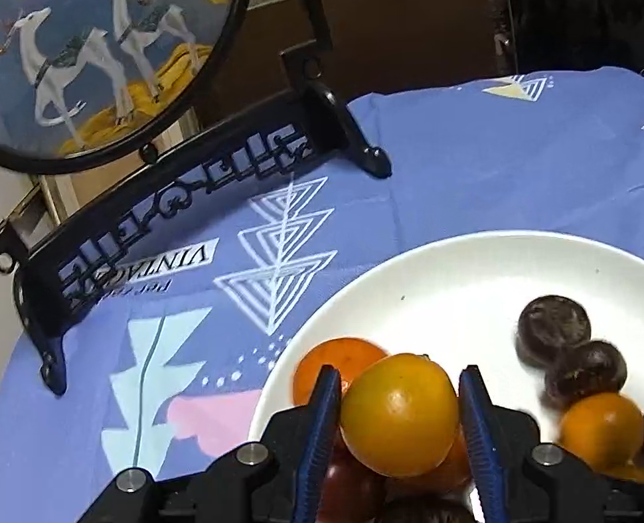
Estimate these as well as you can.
Operator: Which is further off, the surface at column 641, row 170 or the surface at column 274, row 166? Answer in JSON.
Robot: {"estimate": "surface at column 274, row 166"}
Operator: Which is further off, the surface at column 483, row 220 or the surface at column 536, row 341? Answer in JSON.
Robot: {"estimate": "surface at column 483, row 220"}
Operator: Which is further off, the surface at column 317, row 105 or the surface at column 601, row 329? Answer in JSON.
Robot: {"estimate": "surface at column 317, row 105"}
Operator: distance camera the surface at column 481, row 387
Use inches. Answer in JSON.
Robot: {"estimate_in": 4}
Operator: How far do you reckon the surface at column 641, row 170 is from the surface at column 481, row 387, in inches? Answer in JSON.
Robot: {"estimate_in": 12}
Operator: Distance of the surface at column 536, row 341 relative to the surface at column 274, row 166, in inches? Answer in JSON.
Robot: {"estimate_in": 12}
